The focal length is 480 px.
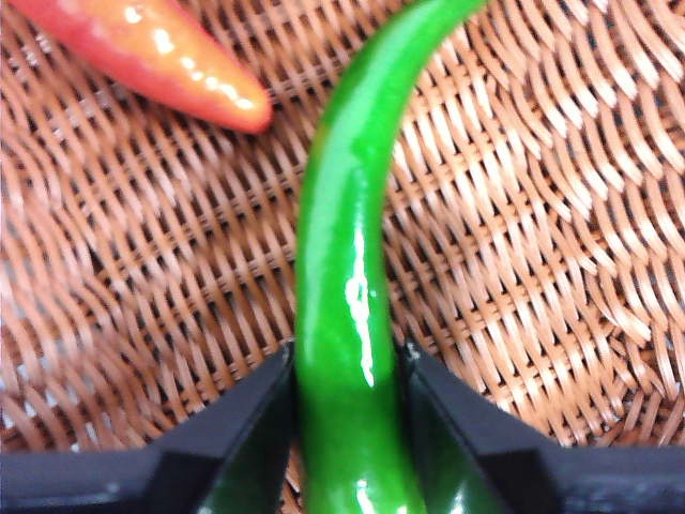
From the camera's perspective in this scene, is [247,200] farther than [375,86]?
Yes

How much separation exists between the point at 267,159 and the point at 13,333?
0.298 feet

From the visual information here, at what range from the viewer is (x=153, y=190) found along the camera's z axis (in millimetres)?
147

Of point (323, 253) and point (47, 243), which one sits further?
point (47, 243)

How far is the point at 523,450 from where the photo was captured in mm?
69

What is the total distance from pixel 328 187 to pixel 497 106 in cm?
7.1

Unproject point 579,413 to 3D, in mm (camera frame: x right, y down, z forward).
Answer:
(71, 49, 152)

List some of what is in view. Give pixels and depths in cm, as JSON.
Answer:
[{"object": "orange-red carrot", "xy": [162, 55], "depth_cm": 12.2}, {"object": "basket", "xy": [557, 214], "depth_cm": 15.2}, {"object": "glossy green pepper", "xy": [348, 290], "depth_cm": 11.0}]

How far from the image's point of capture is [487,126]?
15.2 cm

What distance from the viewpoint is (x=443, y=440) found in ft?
0.308

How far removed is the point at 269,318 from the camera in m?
0.146

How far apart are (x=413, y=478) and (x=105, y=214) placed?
0.372 feet

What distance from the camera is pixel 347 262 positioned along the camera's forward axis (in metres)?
0.111

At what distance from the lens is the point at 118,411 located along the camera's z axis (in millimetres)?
145

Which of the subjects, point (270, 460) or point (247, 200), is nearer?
point (270, 460)

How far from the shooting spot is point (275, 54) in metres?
0.149

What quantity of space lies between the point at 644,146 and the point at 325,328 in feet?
0.383

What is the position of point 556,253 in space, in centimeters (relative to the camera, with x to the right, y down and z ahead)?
(6.4, -0.1, 15.2)
